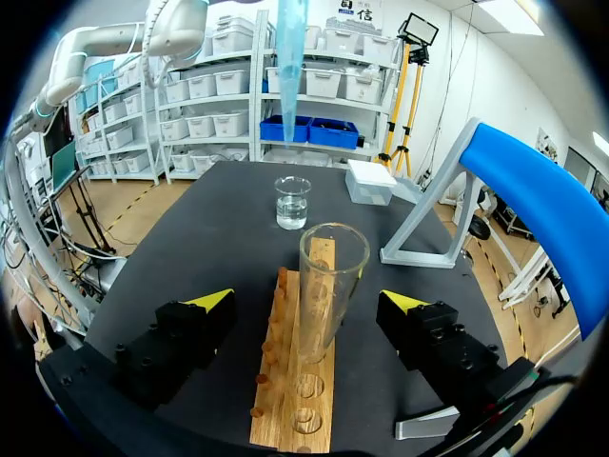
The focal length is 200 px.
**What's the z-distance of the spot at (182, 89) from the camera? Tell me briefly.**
4.5 ft.

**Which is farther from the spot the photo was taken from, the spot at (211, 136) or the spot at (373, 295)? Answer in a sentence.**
The spot at (211, 136) is further away.

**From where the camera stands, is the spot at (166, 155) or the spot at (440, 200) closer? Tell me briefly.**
The spot at (166, 155), it seems.

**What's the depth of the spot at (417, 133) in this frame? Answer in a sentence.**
The spot at (417, 133) sits about 6.4 ft away.

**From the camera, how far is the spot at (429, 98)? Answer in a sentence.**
The spot at (429, 98) sits about 5.5 ft away.

